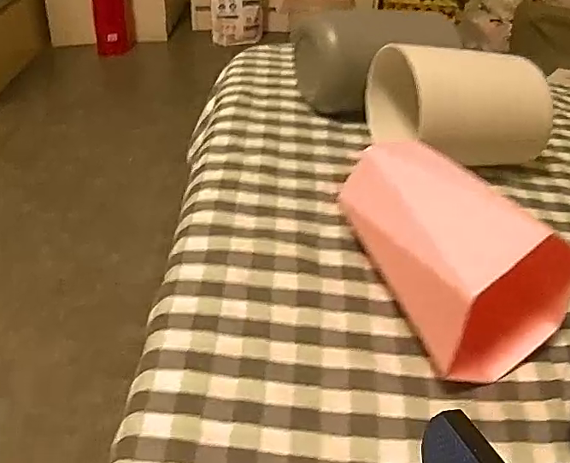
> what is distance of pixel (x=142, y=189) to the camera
Roughly 110.8 centimeters from the viewpoint.
> I'd like to know how much farther pixel (x=78, y=306) is than pixel (x=361, y=308) from where the camera is.
About 63.2 centimeters.
> Where along the depth axis is pixel (x=115, y=143), counting from the camera?
Its depth is about 124.5 centimeters.
> So which is further, pixel (x=96, y=202) or pixel (x=384, y=222)?
The farther one is pixel (x=96, y=202).
> Estimate, in the real 3D scene, the distance from pixel (x=78, y=306) to pixel (x=96, y=202).
That's roughly 29.4 centimeters.
> What is the depth value of pixel (x=553, y=79)?
I'd estimate 97.3 centimeters.
> What's the 3D distance pixel (x=115, y=143) to pixel (x=384, y=222)?
It comes to 116.3 centimeters.
